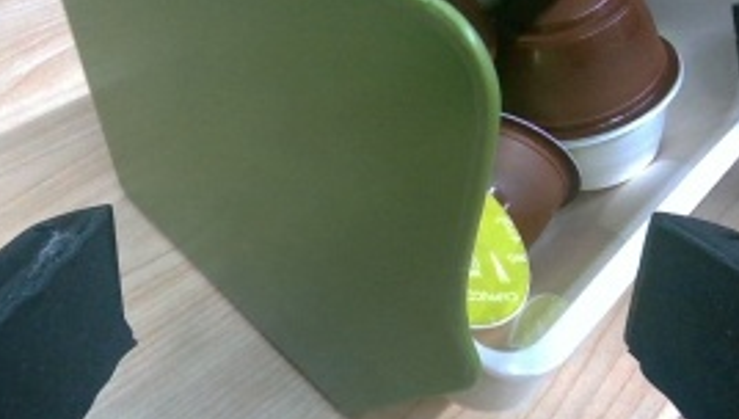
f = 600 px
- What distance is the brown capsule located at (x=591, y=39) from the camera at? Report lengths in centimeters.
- approximately 16.0 centimeters
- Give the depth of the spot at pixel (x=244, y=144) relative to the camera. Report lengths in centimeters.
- approximately 12.7 centimeters
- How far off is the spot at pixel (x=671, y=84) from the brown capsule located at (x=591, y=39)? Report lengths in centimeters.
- approximately 2.9 centimeters
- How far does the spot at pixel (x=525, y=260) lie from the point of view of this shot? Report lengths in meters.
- approximately 0.155 meters
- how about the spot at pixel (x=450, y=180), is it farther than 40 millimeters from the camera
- yep
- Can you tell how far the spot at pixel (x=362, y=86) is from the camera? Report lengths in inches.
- approximately 3.6 inches
